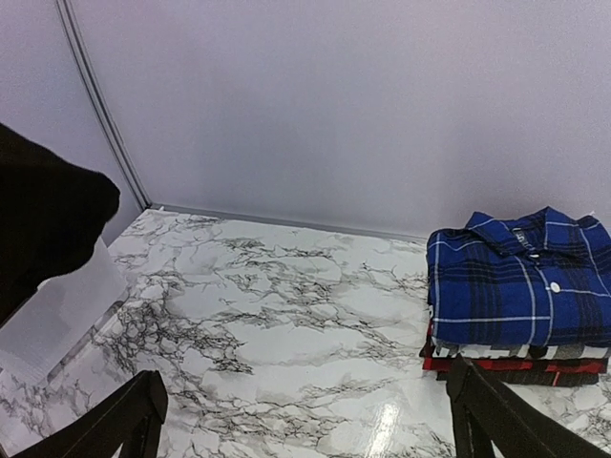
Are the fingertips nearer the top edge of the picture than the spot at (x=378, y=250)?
no
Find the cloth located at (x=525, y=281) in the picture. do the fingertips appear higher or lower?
lower
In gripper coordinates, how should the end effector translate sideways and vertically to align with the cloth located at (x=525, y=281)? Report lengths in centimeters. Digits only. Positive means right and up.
[24.2, -9.1]
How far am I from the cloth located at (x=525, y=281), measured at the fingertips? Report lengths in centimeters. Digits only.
31.1
